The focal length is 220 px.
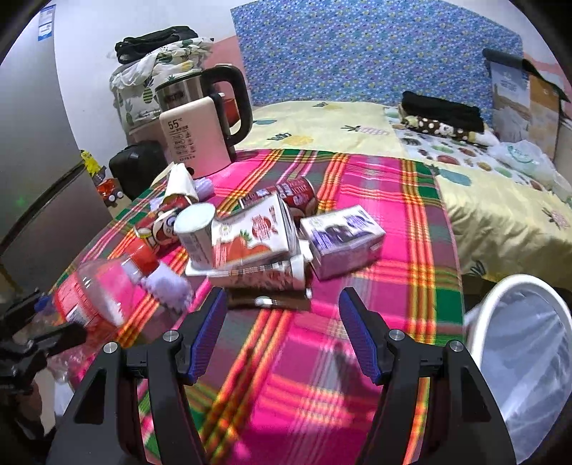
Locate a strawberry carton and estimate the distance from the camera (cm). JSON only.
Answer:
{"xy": [250, 233], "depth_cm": 17.9}

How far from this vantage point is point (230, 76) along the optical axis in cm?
32.5

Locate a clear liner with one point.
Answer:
[522,357]

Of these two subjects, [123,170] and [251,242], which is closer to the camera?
[251,242]

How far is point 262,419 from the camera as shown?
0.391 ft

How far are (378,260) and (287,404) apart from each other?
16.0 centimetres

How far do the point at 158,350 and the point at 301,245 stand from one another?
152 millimetres

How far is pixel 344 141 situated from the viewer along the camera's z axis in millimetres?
675

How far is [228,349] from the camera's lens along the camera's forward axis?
167 millimetres

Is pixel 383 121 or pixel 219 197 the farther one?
pixel 383 121

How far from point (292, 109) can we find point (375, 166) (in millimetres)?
974

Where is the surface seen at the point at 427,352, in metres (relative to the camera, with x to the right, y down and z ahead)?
(0.058, 0.045, 0.064)

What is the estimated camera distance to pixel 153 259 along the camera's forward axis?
0.149 metres

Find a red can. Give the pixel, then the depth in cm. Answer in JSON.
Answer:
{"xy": [296, 193], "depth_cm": 24.3}

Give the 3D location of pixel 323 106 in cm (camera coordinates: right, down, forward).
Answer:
(25.0, -75.1, 108.8)

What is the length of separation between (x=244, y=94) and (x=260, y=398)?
0.453m

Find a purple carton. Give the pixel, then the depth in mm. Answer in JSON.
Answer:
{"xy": [343, 239], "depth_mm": 191}

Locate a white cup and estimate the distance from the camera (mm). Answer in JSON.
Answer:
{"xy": [195, 229], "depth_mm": 201}

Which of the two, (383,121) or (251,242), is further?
(383,121)

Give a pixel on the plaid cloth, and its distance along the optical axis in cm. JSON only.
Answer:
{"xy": [316, 370], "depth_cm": 14.5}

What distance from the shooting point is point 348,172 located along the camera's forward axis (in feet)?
1.131

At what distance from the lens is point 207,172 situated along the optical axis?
0.427 m

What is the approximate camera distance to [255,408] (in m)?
0.126
